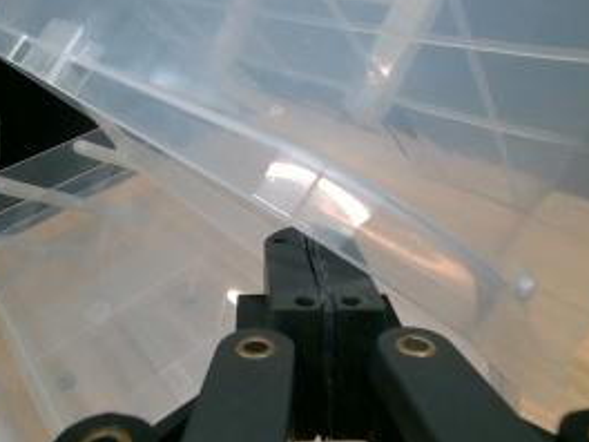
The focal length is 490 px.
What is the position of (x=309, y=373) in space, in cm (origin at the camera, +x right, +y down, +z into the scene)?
(0.2, 2.4, 7.7)

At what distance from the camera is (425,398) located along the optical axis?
0.059m

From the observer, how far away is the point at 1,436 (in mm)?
230

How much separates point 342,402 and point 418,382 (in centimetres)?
1.9

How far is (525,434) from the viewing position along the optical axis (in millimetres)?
53

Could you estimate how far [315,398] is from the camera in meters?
0.077

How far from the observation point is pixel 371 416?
0.241 feet

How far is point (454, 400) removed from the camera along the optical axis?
5.9cm

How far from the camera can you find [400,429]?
61 millimetres

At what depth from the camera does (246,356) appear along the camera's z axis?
0.220 feet

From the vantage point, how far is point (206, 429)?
2.09 inches

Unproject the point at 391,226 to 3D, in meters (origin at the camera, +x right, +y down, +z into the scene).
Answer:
(0.017, 0.001, 0.087)

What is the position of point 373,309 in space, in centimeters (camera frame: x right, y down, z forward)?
(1.2, 1.4, 7.8)
